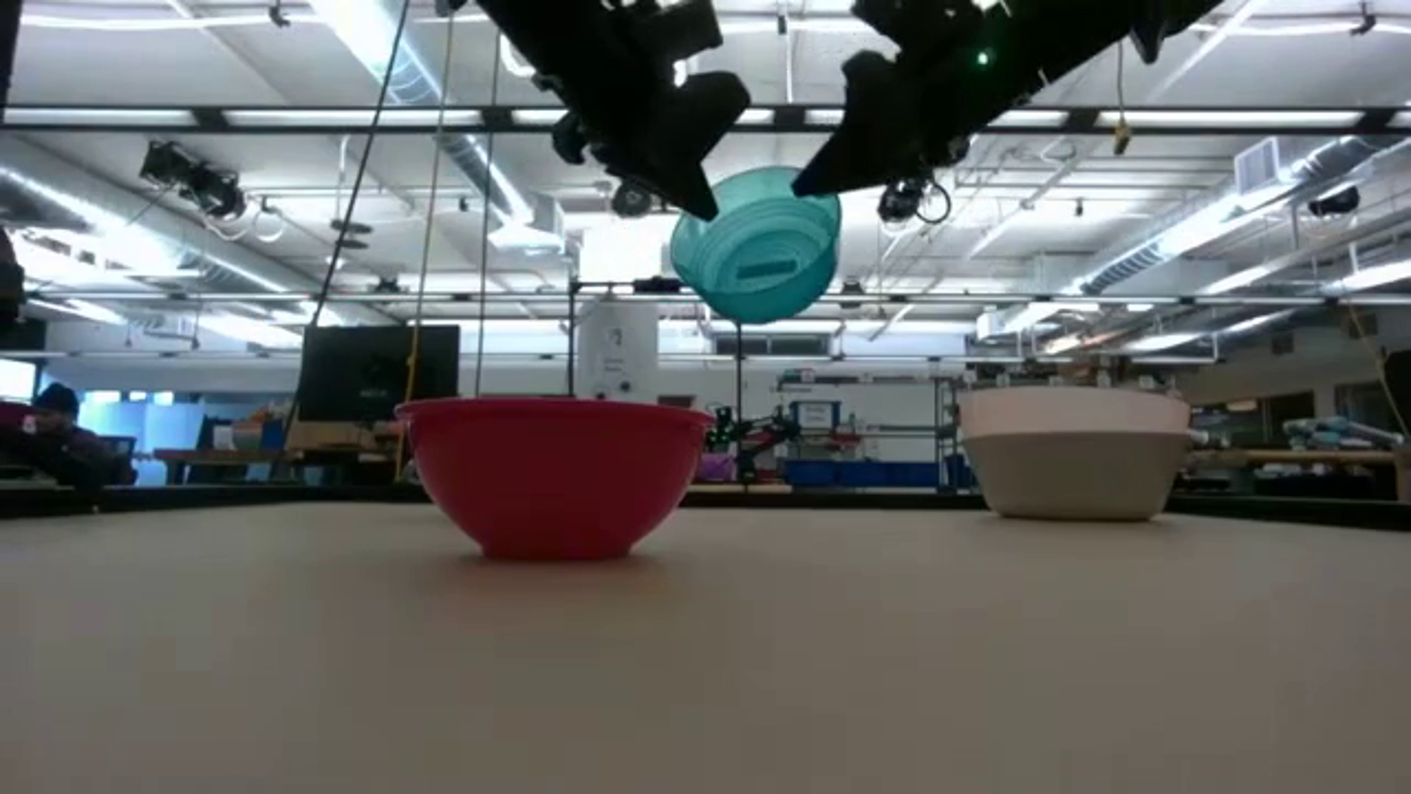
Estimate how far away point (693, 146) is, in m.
0.397
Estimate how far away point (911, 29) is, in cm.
41.9
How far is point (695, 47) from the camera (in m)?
0.454
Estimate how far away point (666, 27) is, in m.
0.440
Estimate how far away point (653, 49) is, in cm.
43.5
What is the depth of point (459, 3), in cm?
38.3
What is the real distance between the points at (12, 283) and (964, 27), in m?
0.562
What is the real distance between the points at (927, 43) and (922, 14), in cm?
1.5
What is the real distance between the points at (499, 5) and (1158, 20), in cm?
34.8
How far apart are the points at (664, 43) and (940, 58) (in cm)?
16.4
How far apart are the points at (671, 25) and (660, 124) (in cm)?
8.9
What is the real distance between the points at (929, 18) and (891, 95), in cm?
8.5
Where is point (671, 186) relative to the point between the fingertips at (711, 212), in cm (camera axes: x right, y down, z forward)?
-2.7, -0.7, -4.2
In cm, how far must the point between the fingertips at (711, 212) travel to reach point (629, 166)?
6.9
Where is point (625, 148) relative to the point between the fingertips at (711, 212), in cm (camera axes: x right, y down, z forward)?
-5.8, -3.4, -3.6
